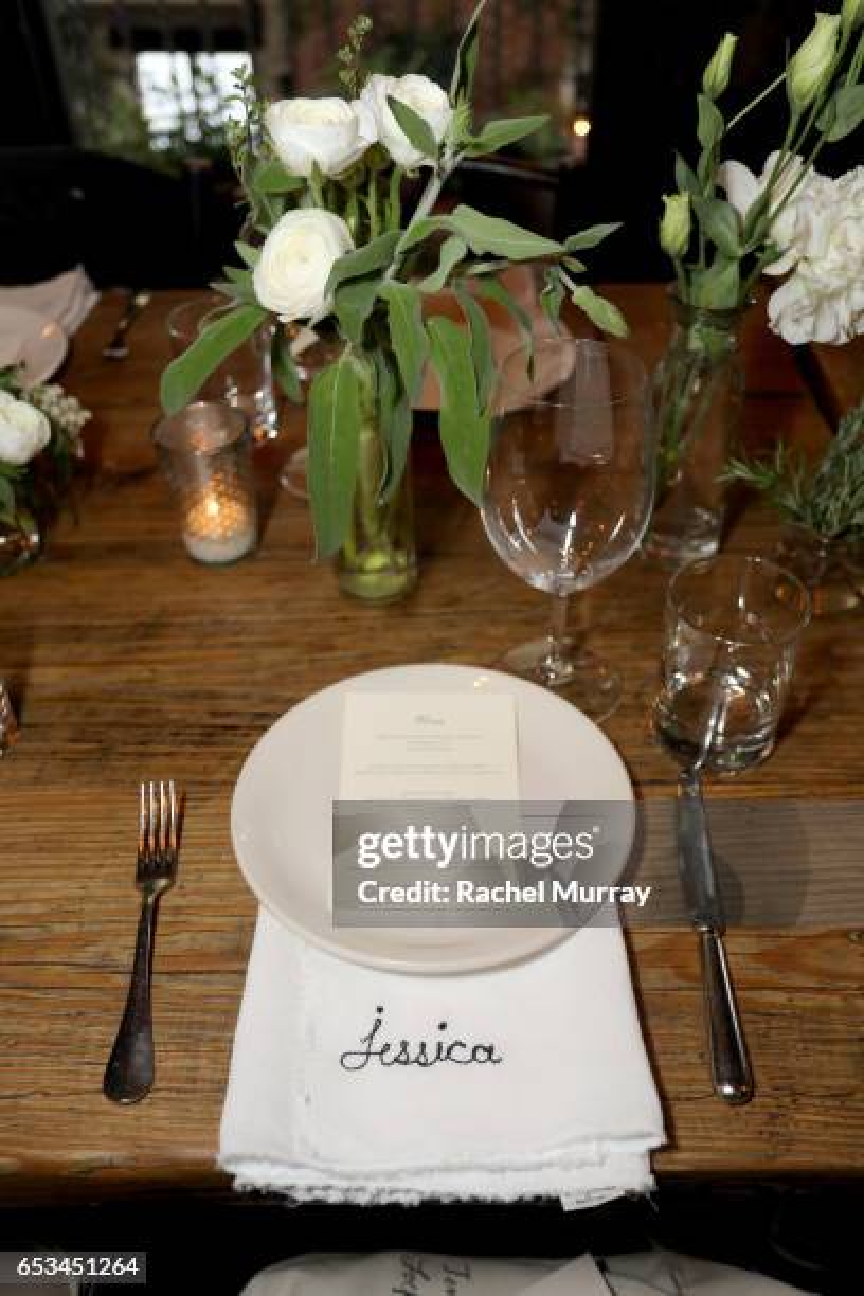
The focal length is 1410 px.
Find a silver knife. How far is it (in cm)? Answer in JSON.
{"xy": [712, 943], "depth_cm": 73.0}
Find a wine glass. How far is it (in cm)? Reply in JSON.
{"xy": [570, 494], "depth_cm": 84.7}
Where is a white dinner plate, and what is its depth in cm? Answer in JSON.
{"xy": [312, 788], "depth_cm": 78.5}
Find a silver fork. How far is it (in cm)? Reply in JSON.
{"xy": [153, 888], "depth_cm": 76.2}
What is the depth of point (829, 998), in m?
0.716
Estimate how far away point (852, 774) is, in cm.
82.1
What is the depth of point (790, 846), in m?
0.786
